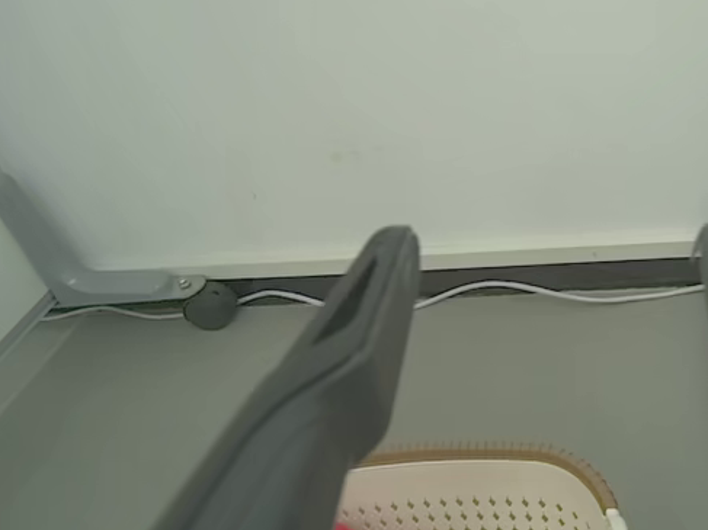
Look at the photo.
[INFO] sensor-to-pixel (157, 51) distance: 0.735 m
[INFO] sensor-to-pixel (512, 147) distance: 0.681 m
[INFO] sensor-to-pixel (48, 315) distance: 0.934 m
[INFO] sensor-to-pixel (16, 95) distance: 0.816 m
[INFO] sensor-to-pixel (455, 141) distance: 0.699 m
